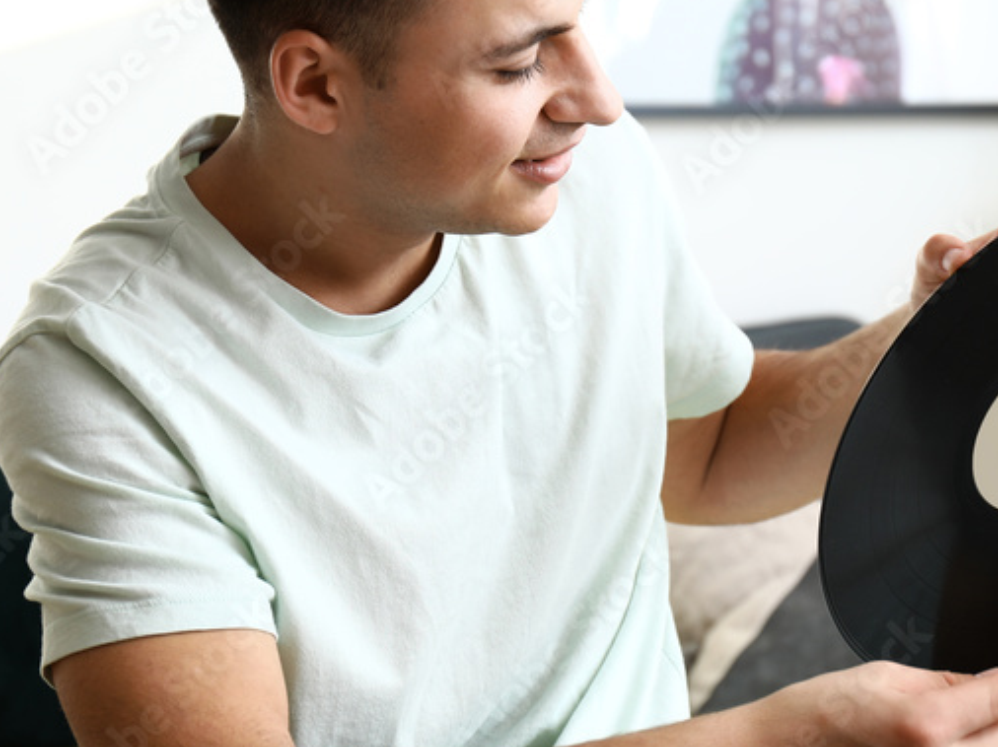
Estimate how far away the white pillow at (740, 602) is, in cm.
234.2
